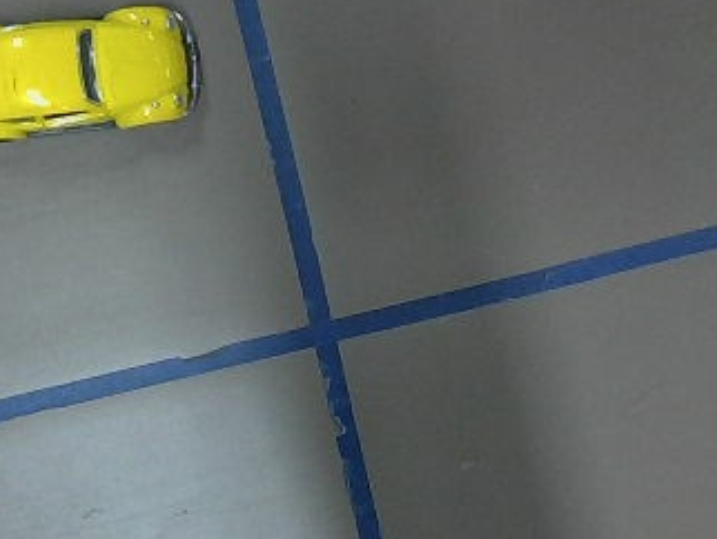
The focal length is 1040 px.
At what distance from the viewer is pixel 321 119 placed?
411mm

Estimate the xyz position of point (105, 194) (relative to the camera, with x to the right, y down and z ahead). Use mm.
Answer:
(-100, -30, 406)

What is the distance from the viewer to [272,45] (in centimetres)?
40.7

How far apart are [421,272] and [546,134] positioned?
0.073 metres

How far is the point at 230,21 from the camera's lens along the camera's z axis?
404 mm

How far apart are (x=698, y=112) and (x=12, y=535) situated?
323mm

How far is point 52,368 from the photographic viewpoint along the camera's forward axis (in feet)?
1.344

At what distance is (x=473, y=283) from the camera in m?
0.424

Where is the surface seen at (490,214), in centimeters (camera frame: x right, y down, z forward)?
(5.2, -2.2, 42.2)

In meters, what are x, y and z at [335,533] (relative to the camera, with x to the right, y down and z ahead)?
(-0.010, 0.109, 0.429)

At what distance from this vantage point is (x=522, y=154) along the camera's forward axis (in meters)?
0.421

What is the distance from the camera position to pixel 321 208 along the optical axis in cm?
41.5

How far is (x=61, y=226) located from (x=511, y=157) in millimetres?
180

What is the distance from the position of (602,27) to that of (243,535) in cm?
24.8

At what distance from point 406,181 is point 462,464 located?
0.118 m

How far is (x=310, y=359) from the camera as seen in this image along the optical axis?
0.420m

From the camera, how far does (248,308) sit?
1.363 feet

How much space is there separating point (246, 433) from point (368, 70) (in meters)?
0.153
